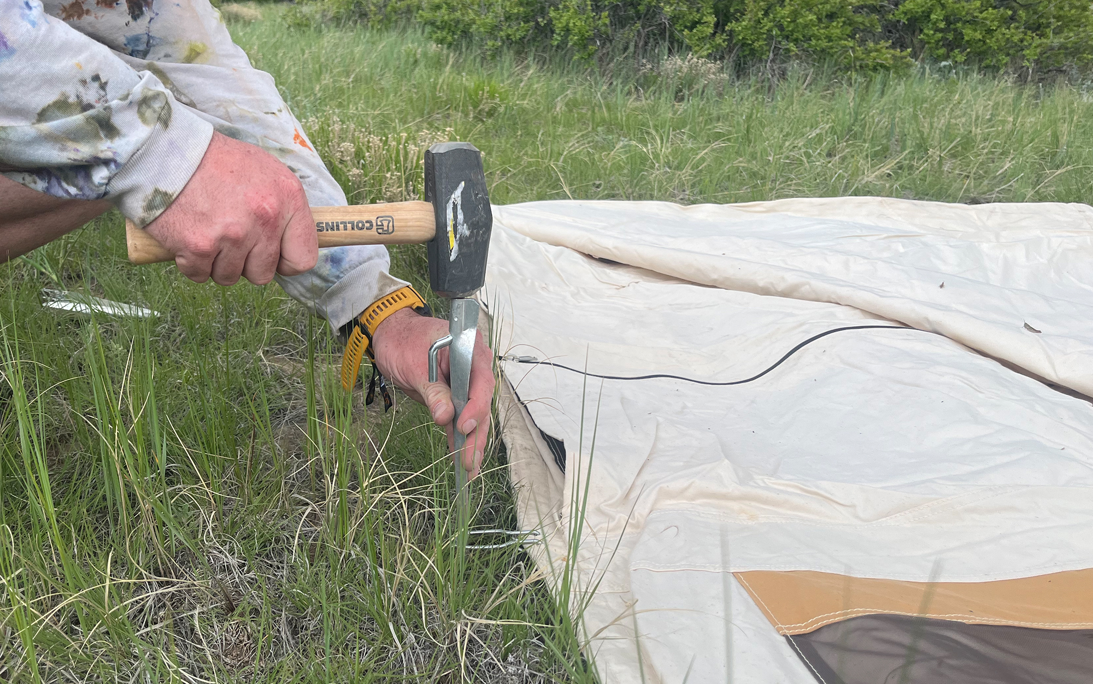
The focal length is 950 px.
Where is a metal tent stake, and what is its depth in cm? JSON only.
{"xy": [459, 383], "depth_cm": 74.0}
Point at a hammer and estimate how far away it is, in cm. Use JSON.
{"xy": [414, 224], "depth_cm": 68.8}
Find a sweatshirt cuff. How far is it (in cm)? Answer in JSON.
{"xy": [160, 161], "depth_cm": 62.4}
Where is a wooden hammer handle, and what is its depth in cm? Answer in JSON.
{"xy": [327, 227], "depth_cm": 67.4}
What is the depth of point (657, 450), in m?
0.839
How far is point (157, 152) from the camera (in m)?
0.624
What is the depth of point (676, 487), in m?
0.780
